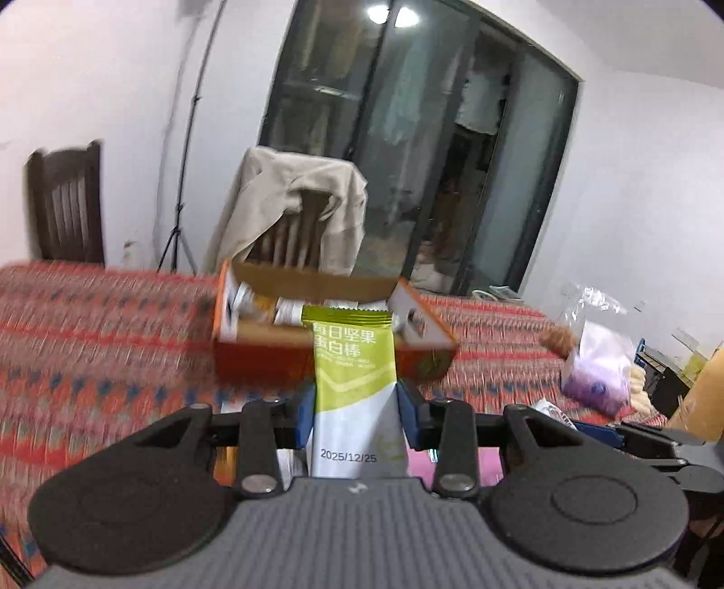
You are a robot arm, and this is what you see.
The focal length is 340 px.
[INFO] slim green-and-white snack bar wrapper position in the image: (355,390)
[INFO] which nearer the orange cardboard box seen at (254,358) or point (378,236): orange cardboard box seen at (254,358)
